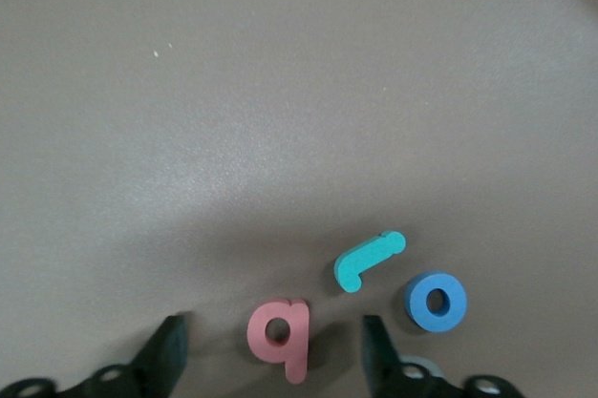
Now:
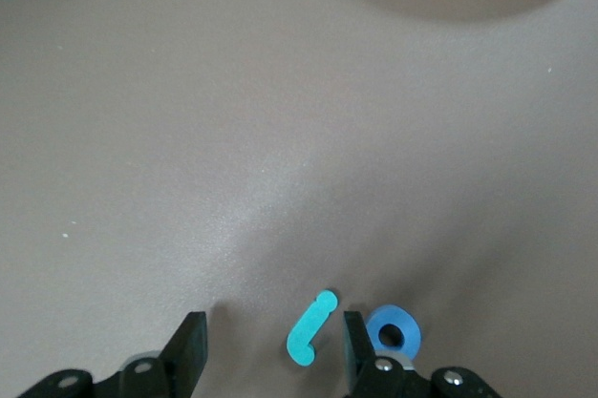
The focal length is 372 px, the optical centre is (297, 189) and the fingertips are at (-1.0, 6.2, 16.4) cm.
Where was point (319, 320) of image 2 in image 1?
[380, 256]
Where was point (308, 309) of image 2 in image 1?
[373, 241]
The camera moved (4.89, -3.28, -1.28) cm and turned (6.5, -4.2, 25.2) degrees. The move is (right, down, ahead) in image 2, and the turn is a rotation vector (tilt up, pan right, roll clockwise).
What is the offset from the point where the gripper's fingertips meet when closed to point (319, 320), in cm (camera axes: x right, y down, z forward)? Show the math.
Same point in image 1: (380, 256)
Lens distortion: small
With the camera's turn undone = (380, 256) rotated by (-6.5, 4.2, -25.2) degrees = (442, 251)
Disparity in x = 442 - 319 = 123 px
Pixels from centre = 442 - 297 = 145 px
Depth = (focal length * move right - pixels from centre * move ahead) / disparity = (372 * 4.89 - 145 * (-1.28)) / 123 = (1819.08 - (-185.6)) / 123 = 2004.68 / 123 = 16.3 cm
Right of the camera = (x - centre x) * depth / focal length = (319 - 297) * 16.3 / 372 = 1.0 cm
Down from the camera = (y - centre y) * depth / focal length = (320 - 189) * 16.3 / 372 = 5.7 cm
Offset = (right, down, depth) - fingertips = (1.0, 5.7, 16.3) - (-1.0, 6.2, 16.4) = (2.0, -0.5, -0.1) cm
Between the fingers? maybe
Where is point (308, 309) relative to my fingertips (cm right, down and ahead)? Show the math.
Same point in image 1: (373, 241)
Lens distortion: small
With the camera's turn undone = (373, 241) rotated by (-6.5, 4.2, -25.2) degrees = (428, 240)
Disparity in x = 428 - 308 = 120 px
Pixels from centre = 428 - 297 = 131 px
Depth = (focal length * move right - pixels from centre * move ahead) / disparity = (372 * 4.89 - 131 * (-1.28)) / 120 = (1819.08 - (-167.68)) / 120 = 1986.76 / 120 = 16.6 cm
Right of the camera = (x - centre x) * depth / focal length = (308 - 297) * 16.6 / 372 = 0.5 cm
Down from the camera = (y - centre y) * depth / focal length = (309 - 189) * 16.6 / 372 = 5.4 cm
Offset = (right, down, depth) - fingertips = (0.5, 5.4, 16.6) - (-1.0, 6.2, 16.4) = (1.5, -0.8, 0.2) cm
Between the fingers? yes
